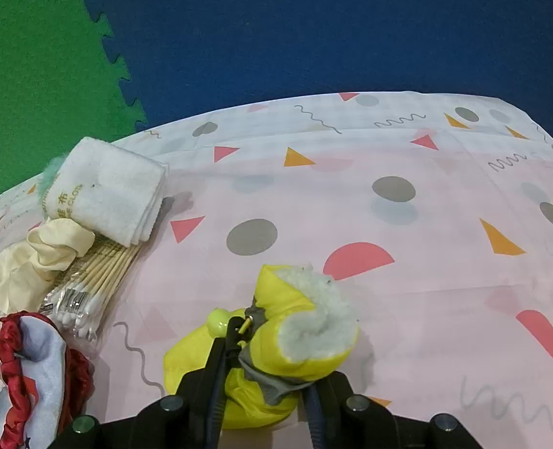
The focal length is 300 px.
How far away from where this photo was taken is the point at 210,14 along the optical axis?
0.29m

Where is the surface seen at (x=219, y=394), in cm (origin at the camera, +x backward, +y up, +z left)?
(-7.7, -5.0, 1.7)

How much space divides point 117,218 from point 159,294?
5.8 cm

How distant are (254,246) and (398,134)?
0.601ft

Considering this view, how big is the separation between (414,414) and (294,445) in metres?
0.05

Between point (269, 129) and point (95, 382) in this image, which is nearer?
point (95, 382)

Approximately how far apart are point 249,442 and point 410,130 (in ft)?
0.94

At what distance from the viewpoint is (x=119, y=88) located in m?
0.36

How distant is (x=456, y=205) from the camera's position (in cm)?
17.5

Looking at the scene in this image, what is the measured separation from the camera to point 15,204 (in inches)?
13.76

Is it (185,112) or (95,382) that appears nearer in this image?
(95,382)

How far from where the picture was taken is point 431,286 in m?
0.13

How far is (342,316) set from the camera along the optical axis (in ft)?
0.29

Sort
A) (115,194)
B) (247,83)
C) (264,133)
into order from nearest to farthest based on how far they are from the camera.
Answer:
1. (115,194)
2. (264,133)
3. (247,83)

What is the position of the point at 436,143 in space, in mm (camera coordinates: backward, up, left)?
(-241, 80, -148)

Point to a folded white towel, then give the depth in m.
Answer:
(107, 195), 0.174 m

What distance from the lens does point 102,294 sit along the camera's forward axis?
14.9 centimetres

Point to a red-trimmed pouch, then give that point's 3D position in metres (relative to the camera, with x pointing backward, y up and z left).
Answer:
[25, 378], at (-0.091, -0.070, 0.124)

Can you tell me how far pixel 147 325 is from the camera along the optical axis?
0.14 m

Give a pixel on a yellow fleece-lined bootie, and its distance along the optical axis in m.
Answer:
(281, 345), 0.077 m
